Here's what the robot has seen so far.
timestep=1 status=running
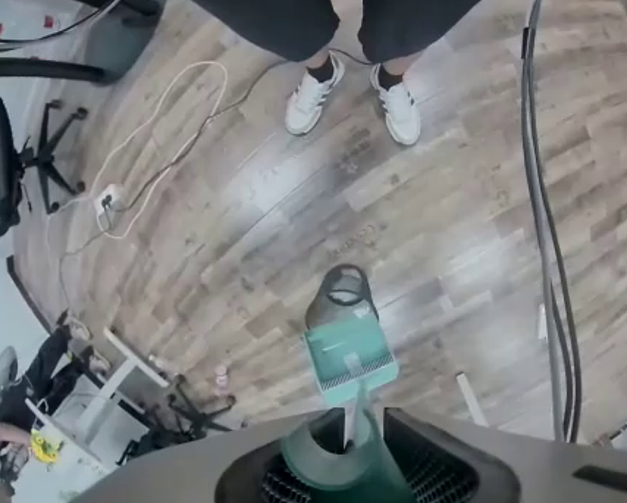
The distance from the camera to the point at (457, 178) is 70.4 centimetres.
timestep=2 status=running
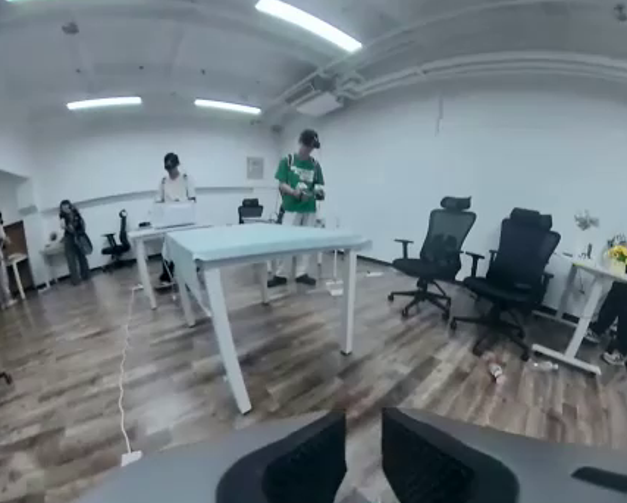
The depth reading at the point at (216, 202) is 530.5 centimetres.
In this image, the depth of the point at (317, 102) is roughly 389.9 centimetres.
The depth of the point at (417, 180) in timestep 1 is 73.9 centimetres.
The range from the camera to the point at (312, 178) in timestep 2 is 262.6 centimetres.
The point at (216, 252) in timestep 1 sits 97.1 centimetres from the camera.
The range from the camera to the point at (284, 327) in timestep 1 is 103.2 centimetres.
